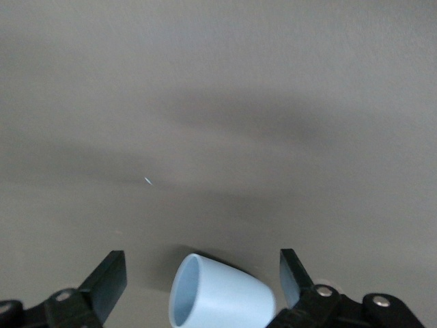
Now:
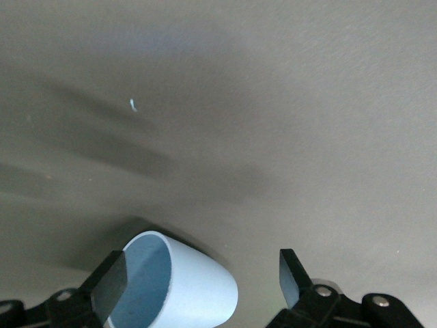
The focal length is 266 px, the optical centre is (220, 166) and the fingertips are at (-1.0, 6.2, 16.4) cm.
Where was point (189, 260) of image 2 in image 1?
[217, 274]
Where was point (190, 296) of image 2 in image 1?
[218, 301]
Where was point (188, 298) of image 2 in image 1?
[216, 302]
